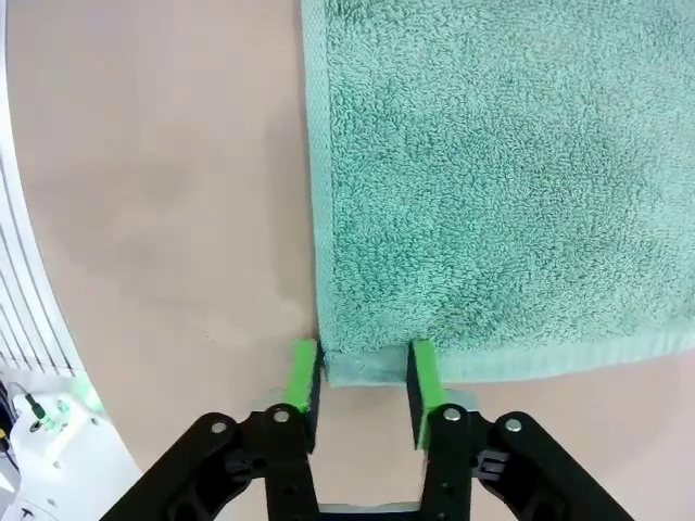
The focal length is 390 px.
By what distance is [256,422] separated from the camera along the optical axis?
0.341 feet

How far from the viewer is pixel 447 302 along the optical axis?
5.69 inches

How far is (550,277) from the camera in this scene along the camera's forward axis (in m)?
0.138

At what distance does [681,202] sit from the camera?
0.121m

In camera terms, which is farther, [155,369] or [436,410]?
[155,369]

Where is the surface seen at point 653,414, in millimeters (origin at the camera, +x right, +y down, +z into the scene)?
(181, 86, 173)

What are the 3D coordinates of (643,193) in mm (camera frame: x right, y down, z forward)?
(114, -29, 121)

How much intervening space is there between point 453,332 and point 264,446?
8.7cm

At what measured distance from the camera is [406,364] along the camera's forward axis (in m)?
0.156

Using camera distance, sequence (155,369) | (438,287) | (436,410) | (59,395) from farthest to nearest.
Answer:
(59,395) → (155,369) → (438,287) → (436,410)

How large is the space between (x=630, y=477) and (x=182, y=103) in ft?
1.119

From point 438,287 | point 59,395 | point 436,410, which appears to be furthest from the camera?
point 59,395

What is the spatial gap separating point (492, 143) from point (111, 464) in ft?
1.590

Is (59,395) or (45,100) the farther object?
(59,395)

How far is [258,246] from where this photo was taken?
0.139m

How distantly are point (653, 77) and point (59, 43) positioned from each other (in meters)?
0.227

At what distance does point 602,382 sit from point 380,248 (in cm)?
13.3

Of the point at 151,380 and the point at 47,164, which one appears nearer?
the point at 47,164

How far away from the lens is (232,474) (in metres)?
0.095

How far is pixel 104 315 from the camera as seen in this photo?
15.7cm

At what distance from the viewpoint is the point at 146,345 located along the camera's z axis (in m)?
0.162

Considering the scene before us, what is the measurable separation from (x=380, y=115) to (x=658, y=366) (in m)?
0.187

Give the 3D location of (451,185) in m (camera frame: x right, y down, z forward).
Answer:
(0.034, -0.028, 0.126)
